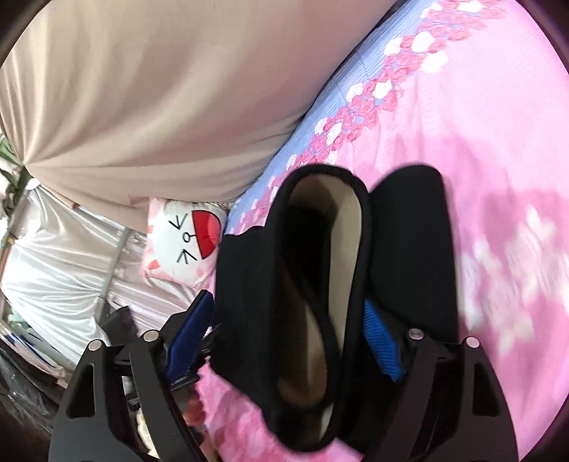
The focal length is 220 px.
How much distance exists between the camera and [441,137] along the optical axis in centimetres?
13.7

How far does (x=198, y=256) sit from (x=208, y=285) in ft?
0.425

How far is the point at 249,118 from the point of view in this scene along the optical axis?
0.373 meters

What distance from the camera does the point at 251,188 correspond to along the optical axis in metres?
0.697

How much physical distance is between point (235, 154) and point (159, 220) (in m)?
0.501

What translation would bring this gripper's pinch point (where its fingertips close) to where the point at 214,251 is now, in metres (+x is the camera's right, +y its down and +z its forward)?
(-0.282, 0.048, 0.723)

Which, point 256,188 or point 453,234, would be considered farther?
point 256,188

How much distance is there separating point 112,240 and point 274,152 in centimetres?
84.6

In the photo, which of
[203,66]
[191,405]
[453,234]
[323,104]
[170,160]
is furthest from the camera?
[170,160]

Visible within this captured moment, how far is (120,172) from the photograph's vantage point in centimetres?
52.9

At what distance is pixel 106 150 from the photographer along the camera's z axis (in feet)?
1.325

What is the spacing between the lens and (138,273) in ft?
2.728

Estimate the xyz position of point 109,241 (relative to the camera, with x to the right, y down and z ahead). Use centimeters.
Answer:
(-80.5, 5.1, 77.2)

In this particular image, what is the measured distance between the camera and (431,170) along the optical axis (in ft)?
0.413

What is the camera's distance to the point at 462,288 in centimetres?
9.6

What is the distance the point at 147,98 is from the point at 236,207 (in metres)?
0.545

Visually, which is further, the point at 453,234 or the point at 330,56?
the point at 330,56

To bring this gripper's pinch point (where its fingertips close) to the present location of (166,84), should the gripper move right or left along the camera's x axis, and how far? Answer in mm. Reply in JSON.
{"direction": "left", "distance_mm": 204}

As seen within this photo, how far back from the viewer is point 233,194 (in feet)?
2.480

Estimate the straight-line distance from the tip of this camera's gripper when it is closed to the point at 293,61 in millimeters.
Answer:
324

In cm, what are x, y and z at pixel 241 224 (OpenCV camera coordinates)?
(-13.0, -1.9, 65.8)

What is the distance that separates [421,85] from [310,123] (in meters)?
0.246

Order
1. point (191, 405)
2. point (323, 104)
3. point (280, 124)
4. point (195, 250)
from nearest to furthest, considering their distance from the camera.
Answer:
point (191, 405), point (323, 104), point (280, 124), point (195, 250)

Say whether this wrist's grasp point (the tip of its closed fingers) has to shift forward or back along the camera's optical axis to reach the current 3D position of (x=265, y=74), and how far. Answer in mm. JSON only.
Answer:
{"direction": "forward", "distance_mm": 149}

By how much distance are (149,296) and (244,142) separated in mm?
801

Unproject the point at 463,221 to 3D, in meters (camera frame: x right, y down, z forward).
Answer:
(0.118, -0.006, 0.108)

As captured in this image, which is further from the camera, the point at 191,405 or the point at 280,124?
the point at 280,124
